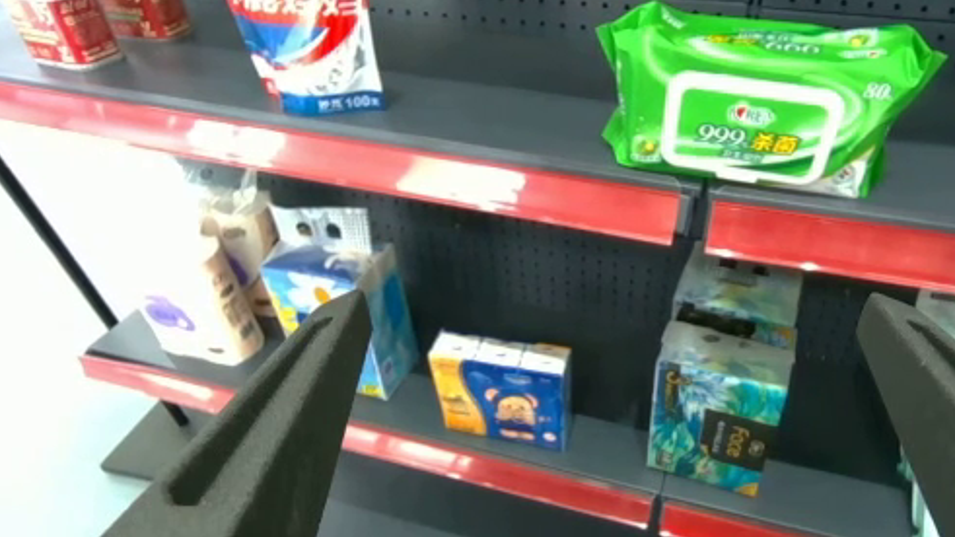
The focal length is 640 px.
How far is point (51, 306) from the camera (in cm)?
156.4
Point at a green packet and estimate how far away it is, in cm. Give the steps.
Position in the image: (763, 100)
Edge pixels: (618, 86), (898, 113)
Apparent span = sqrt((898 - 618)^2 + (113 - 86)^2) = 281 px
Physical span: about 18.8 cm
Depth = focal length * physical span / apparent span = 640 * 18.8 / 281 = 42.8 cm
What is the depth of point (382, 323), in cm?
76.8
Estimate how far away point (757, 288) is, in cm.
70.9
